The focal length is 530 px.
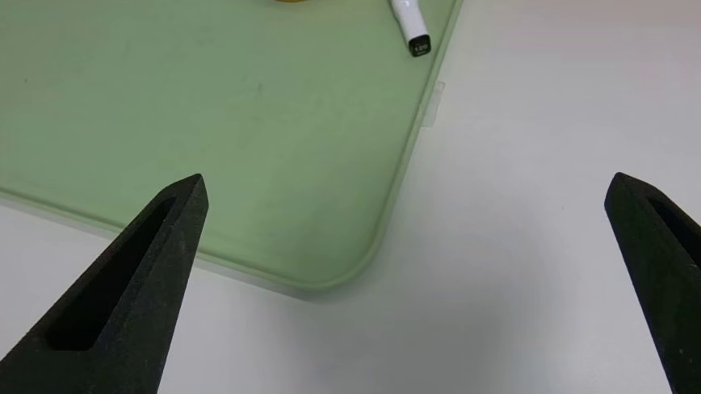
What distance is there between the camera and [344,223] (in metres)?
0.278

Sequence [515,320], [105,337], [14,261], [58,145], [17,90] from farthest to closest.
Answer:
[17,90], [58,145], [14,261], [515,320], [105,337]

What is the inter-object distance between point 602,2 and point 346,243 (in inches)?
8.02

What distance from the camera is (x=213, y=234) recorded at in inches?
11.53

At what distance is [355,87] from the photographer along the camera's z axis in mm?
313

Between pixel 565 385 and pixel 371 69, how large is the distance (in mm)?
200

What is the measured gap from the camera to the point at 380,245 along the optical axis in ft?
0.885

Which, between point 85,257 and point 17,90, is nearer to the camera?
point 85,257

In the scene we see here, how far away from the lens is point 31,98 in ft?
1.215

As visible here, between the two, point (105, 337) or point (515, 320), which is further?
point (515, 320)

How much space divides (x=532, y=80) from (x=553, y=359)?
15.1cm

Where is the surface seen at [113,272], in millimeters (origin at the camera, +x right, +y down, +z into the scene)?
(-40, 13, 89)

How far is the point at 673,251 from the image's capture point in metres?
0.090

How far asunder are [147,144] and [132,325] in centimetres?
27.1

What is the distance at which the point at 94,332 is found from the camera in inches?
3.28

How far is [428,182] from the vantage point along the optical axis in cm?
27.9

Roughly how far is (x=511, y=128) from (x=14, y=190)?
1.016 ft

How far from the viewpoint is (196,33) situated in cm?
36.0

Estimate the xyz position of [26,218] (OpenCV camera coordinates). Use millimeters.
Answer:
(-202, 14, 329)

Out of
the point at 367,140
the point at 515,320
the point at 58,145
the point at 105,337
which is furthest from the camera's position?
the point at 58,145

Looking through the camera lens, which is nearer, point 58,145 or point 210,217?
point 210,217

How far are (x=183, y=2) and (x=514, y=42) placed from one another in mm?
229

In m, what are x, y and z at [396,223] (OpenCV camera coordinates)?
(0.024, 0.014, 0.273)
